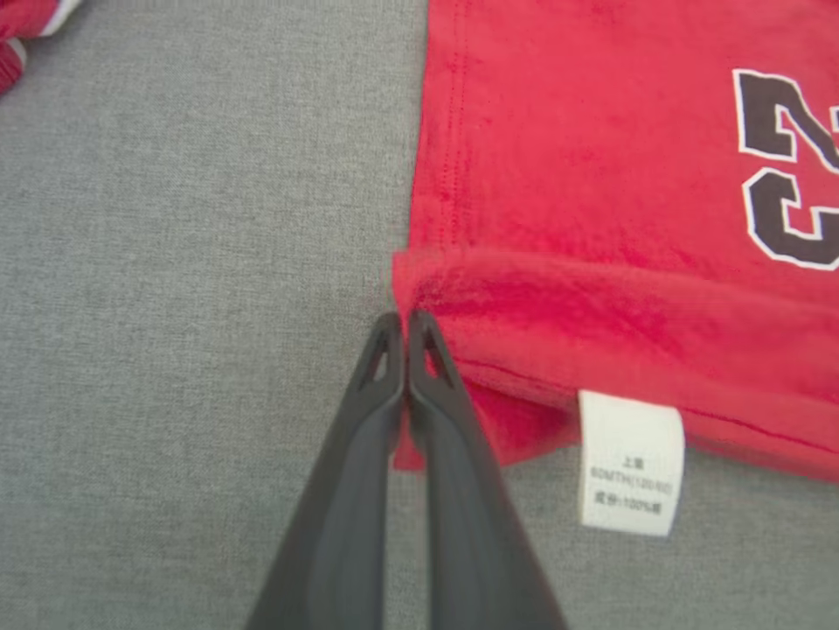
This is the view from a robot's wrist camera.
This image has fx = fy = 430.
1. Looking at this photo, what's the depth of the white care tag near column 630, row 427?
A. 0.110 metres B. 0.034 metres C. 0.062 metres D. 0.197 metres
A.
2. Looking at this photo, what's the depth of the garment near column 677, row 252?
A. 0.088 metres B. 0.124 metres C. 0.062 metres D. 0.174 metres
D.
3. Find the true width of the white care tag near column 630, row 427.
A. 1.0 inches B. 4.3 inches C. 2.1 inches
A.
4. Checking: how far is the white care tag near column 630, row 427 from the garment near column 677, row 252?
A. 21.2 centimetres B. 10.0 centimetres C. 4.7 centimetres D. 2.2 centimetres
B.
